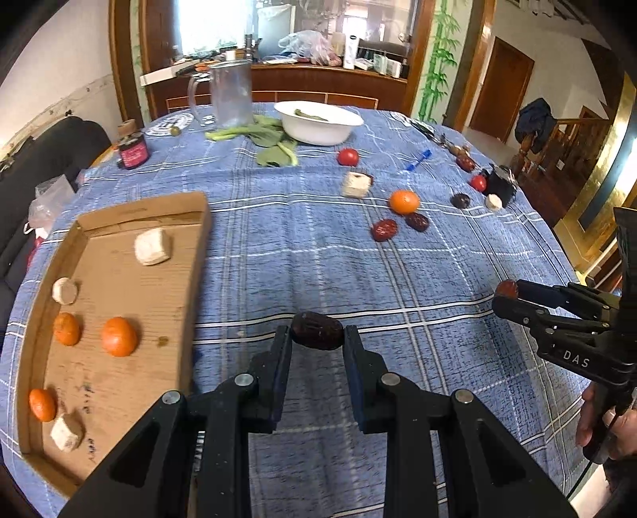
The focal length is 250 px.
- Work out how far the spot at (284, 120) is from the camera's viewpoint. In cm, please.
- Close to 34.1 cm.
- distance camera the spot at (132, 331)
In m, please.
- It's about 0.148 m away.
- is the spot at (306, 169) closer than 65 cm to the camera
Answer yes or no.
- yes
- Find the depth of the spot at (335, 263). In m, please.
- The spot at (335, 263) sits about 0.226 m away.
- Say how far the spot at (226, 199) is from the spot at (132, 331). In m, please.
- I get 0.187 m.
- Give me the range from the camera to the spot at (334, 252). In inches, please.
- That's 9.2 in.
